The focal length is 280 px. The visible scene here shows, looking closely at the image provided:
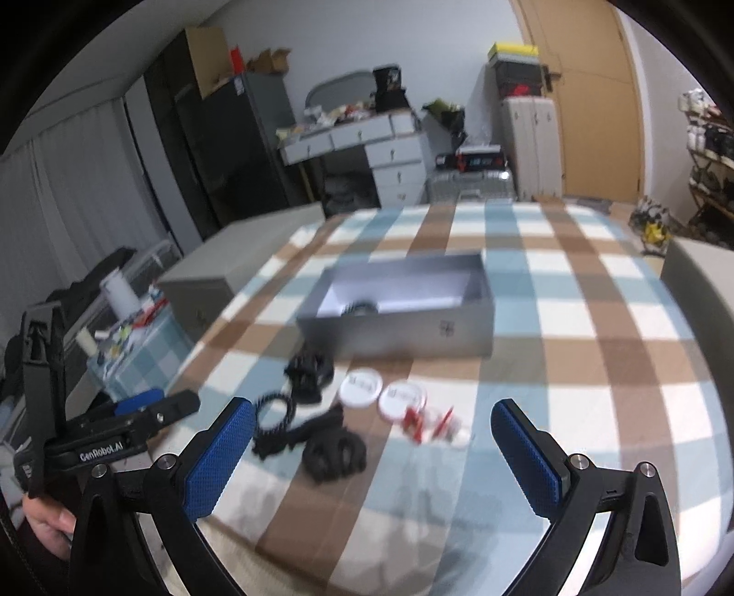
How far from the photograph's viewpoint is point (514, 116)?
1.073 meters

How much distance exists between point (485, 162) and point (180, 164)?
2.613m

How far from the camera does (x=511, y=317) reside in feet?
0.920

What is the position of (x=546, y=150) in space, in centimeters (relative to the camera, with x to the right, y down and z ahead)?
(93.8, -92.0, 113.0)

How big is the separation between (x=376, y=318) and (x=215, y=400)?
0.215 m

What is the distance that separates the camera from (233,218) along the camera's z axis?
7.167ft

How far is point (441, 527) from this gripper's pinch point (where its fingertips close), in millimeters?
110

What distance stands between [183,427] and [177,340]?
67.7 centimetres

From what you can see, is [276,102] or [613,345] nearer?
[613,345]

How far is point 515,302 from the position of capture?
11.70 inches

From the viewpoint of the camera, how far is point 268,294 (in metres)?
0.459

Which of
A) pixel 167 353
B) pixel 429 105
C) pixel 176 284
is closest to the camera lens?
pixel 176 284

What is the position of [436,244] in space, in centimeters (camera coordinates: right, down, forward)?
(10.4, -12.5, 45.6)

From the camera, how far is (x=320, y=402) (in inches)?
9.94

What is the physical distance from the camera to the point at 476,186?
1.253m

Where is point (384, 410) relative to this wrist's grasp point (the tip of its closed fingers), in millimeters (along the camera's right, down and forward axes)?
(7, 41, 100)

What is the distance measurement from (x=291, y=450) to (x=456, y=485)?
0.455ft

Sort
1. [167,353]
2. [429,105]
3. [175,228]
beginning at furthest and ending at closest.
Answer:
[175,228]
[429,105]
[167,353]

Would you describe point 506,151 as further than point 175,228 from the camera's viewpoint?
No

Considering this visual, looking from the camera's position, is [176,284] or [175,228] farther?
[175,228]

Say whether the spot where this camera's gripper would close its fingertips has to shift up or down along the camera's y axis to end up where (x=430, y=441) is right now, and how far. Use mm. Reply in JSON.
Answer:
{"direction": "down", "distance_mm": 58}

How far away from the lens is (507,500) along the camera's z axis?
14.6 centimetres

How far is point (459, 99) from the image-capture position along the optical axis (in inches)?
57.38

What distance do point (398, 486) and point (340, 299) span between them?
23.8cm

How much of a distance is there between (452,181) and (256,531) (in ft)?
4.926

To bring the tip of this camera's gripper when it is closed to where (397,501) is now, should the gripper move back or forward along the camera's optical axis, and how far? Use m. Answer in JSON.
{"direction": "forward", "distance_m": 0.038}

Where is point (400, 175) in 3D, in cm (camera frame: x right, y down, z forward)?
(16.2, -88.0, 157.7)
